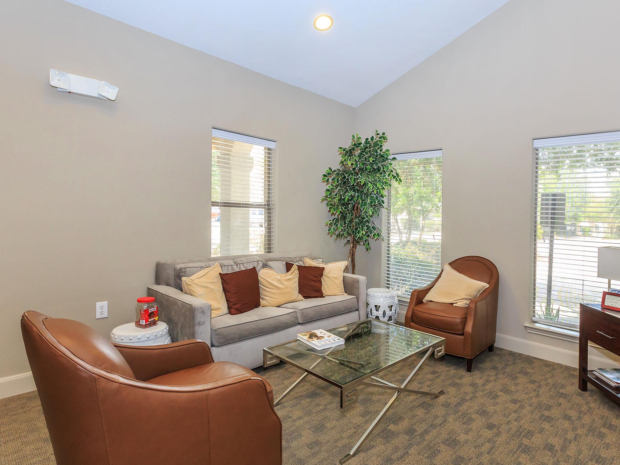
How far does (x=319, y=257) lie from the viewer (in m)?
4.72

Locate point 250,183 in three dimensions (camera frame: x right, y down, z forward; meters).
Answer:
(-0.66, -0.55, 4.16)

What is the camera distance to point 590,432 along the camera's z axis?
7.36 feet

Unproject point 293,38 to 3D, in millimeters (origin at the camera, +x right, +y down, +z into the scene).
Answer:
(-162, -1935, 3746)

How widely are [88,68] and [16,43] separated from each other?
0.45 meters

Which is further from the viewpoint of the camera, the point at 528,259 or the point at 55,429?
the point at 528,259

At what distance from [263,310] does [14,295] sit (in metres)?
1.84

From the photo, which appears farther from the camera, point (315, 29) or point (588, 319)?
point (315, 29)

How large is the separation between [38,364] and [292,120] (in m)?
3.76

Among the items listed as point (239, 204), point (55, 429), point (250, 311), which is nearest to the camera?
point (55, 429)

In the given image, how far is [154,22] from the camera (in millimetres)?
3248

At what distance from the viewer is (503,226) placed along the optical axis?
3.80 m

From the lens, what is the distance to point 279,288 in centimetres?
356

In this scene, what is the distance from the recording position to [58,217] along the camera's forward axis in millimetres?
2891

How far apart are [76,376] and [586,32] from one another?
14.6ft

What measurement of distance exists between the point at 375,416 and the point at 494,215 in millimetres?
2517

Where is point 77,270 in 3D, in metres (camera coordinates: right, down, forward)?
(-1.84, 0.30, 2.98)

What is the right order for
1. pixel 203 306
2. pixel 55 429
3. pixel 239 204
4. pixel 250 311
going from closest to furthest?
pixel 55 429 < pixel 203 306 < pixel 250 311 < pixel 239 204

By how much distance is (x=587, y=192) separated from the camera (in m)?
3.35

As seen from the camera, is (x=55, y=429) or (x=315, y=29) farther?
(x=315, y=29)

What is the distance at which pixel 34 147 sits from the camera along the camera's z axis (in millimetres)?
2789

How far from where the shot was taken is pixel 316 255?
4767 mm

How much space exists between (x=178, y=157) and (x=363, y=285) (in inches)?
89.5
